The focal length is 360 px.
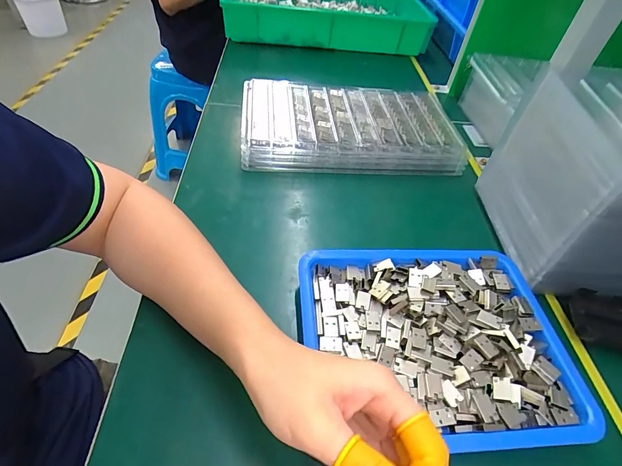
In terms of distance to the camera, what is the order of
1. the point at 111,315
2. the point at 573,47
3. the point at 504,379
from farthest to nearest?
the point at 111,315 > the point at 573,47 > the point at 504,379

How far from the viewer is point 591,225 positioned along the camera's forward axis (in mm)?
292

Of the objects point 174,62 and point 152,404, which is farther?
point 174,62

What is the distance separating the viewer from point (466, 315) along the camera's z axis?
304 millimetres

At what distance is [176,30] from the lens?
41.93 inches

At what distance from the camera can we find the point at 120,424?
24.8cm

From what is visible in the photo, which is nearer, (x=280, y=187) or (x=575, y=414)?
(x=575, y=414)

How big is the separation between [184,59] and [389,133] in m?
0.963

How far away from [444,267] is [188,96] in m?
1.266

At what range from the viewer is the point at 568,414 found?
263 millimetres

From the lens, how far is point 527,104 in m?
0.381

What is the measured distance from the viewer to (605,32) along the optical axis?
371mm

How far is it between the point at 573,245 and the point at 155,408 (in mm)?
360

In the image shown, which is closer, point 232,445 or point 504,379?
point 232,445

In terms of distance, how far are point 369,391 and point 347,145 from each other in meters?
0.342

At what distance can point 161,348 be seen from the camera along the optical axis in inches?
11.13

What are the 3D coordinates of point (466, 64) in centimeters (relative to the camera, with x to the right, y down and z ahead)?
(25.9, -28.1, 59.7)

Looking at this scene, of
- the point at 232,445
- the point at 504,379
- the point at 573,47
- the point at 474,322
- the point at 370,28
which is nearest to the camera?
the point at 232,445

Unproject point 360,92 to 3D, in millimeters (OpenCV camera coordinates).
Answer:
(74, -213, 541)

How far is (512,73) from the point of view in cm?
60.1

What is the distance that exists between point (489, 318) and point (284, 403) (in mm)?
205

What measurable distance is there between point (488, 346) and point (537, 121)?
24.7 centimetres

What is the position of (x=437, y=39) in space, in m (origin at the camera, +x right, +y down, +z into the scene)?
(0.269, -0.414, 0.763)
